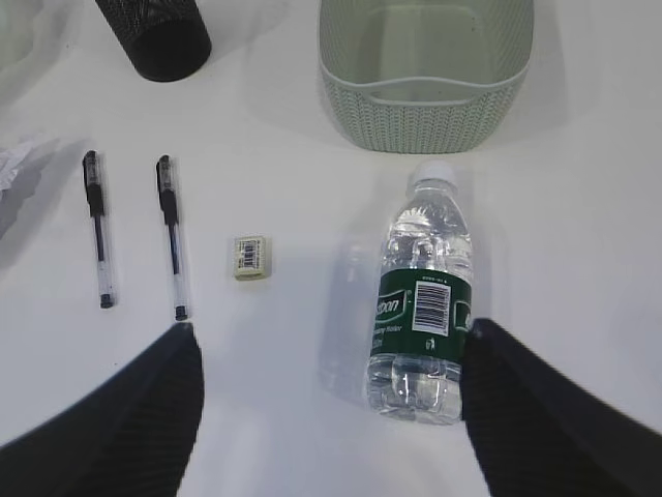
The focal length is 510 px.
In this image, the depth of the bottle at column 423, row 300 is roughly 30.4 cm.
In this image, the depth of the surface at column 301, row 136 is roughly 44.5 cm.
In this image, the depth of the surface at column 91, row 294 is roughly 39.4 cm.
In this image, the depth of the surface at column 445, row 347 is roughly 29.2 cm.
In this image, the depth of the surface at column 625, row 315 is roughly 34.5 cm.
